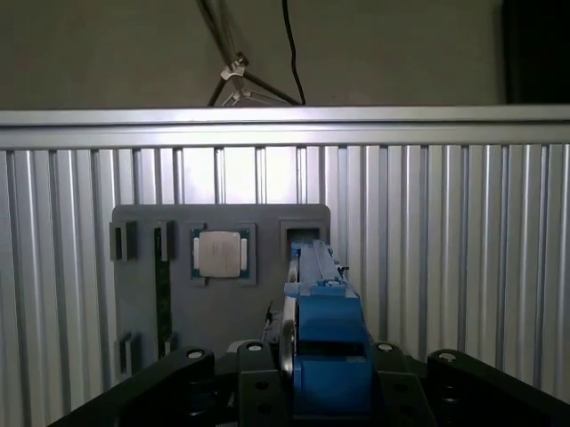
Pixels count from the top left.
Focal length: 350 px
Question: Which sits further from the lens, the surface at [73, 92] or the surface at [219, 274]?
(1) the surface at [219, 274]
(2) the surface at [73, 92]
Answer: (2) the surface at [73, 92]

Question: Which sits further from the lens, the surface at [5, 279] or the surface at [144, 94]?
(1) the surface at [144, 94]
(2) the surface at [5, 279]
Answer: (1) the surface at [144, 94]

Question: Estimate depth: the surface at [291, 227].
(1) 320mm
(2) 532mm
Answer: (1) 320mm

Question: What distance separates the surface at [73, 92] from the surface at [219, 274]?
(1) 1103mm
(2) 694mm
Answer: (1) 1103mm

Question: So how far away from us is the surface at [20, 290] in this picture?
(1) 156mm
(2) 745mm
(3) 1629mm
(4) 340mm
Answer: (4) 340mm

